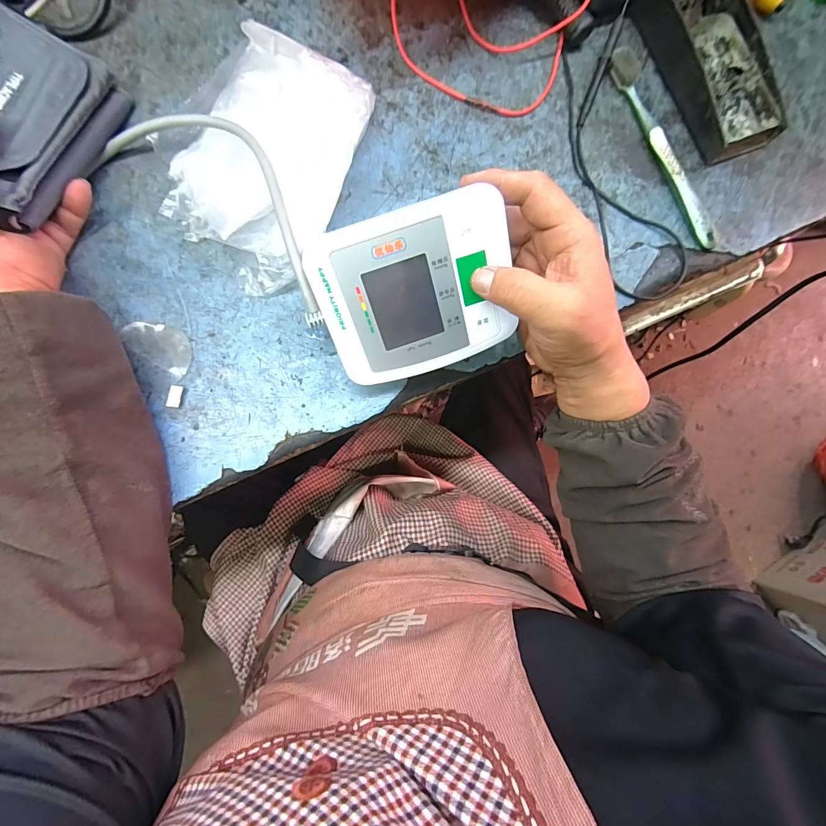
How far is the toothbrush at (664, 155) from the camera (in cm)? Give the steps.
Edge pixels: (616, 49), (706, 250)
Actual span across the line of sight: about 18.9 cm
Span in the image = sqrt((706 - 616)^2 + (250 - 49)^2) = 220 px
Focal length: about 400 px
Depth = focal length * actual span / span in the image = 400 * 18.9 / 220 = 34.4 cm
